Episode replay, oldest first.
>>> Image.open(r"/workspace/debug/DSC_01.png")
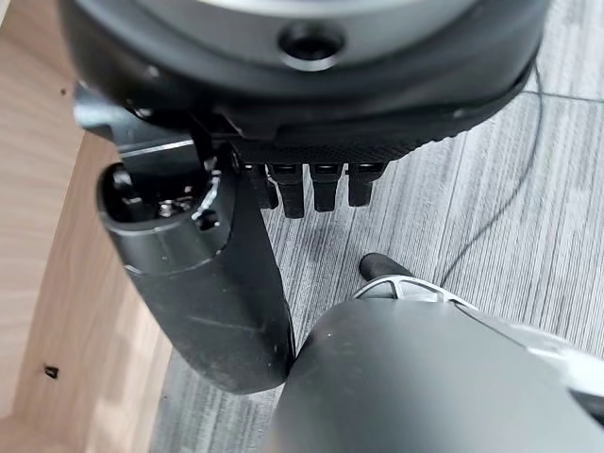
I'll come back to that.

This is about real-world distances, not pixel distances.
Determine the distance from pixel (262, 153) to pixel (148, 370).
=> About 48cm
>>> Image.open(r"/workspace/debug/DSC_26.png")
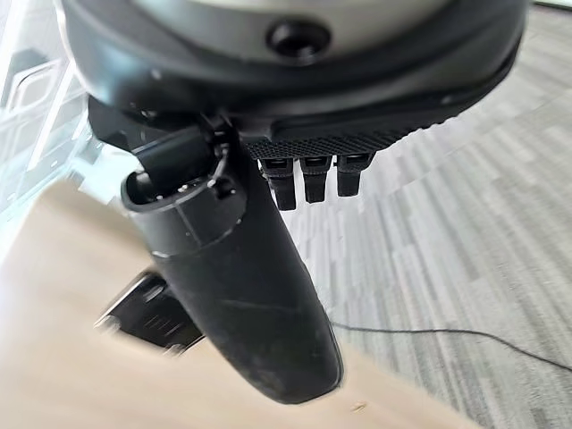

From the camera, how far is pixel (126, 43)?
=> About 4cm
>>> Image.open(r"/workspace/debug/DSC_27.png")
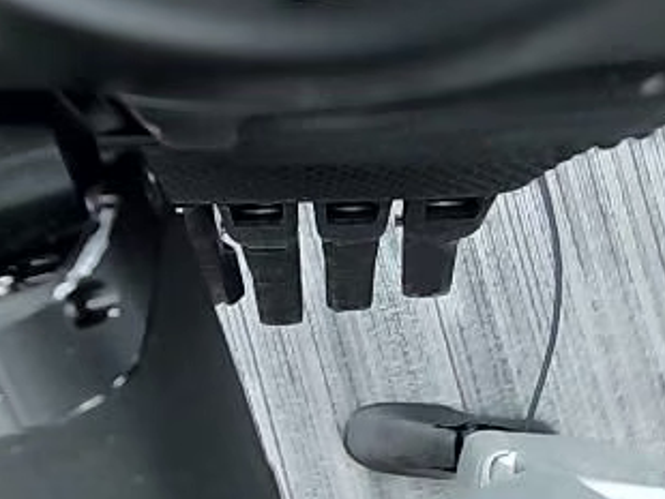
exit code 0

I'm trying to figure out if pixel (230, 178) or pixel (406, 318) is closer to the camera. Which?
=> Pixel (230, 178)
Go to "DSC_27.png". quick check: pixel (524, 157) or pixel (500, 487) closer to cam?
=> Pixel (524, 157)
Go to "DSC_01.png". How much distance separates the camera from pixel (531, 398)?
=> About 7cm
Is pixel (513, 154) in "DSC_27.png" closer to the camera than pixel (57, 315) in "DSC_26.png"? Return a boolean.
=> True
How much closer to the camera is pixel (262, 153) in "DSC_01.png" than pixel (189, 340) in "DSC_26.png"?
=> 6cm
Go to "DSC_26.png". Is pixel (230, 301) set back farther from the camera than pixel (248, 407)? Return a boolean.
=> False
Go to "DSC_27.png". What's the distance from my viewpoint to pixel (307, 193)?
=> About 8cm
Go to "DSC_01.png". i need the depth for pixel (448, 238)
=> About 45cm
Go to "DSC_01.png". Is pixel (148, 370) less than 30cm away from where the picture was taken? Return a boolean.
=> False
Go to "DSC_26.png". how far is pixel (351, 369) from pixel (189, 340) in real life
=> About 11cm
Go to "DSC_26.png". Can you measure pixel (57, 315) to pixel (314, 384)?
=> About 10cm
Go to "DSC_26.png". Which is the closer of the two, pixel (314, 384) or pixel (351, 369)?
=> Pixel (314, 384)
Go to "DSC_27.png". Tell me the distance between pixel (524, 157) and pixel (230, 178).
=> About 3cm
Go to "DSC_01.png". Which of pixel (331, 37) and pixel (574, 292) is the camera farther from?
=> Pixel (574, 292)
